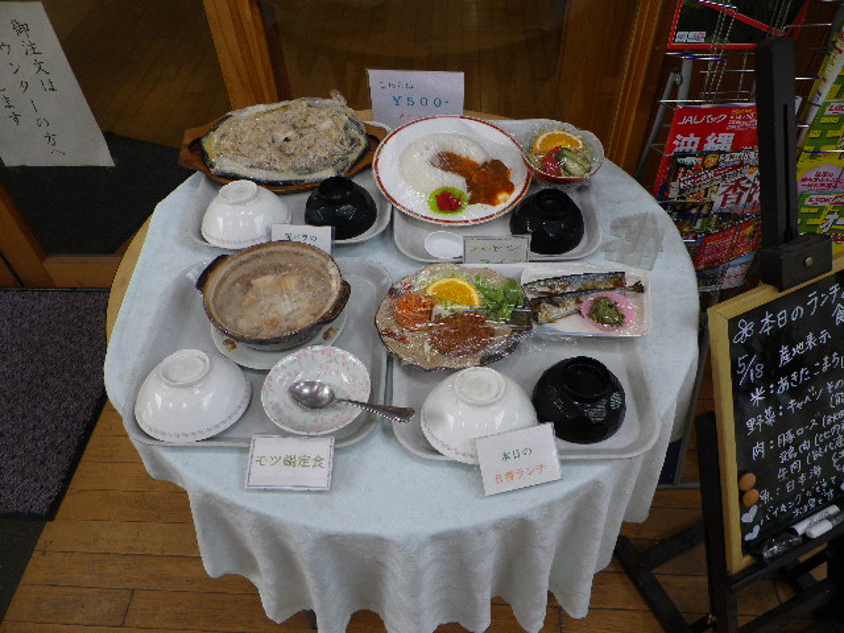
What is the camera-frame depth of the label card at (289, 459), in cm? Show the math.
Edge pixels: (247, 462), (333, 464)
Actual size across the line of sight ~ 10.2 cm
Apparent size = sqrt((333 - 247)**2 + (464 - 462)**2) = 86 px
Focal length ~ 680 px
Depth = focal length * actual size / apparent size = 680 * 10.2 / 86 = 80.7 cm
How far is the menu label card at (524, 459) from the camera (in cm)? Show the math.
Edge pixels: (478, 468), (557, 450)
Actual size across the line of sight ~ 9.4 cm
Apparent size = sqrt((557 - 478)**2 + (468 - 450)**2) = 81 px
Depth = focal length * actual size / apparent size = 680 * 9.4 / 81 = 78.9 cm
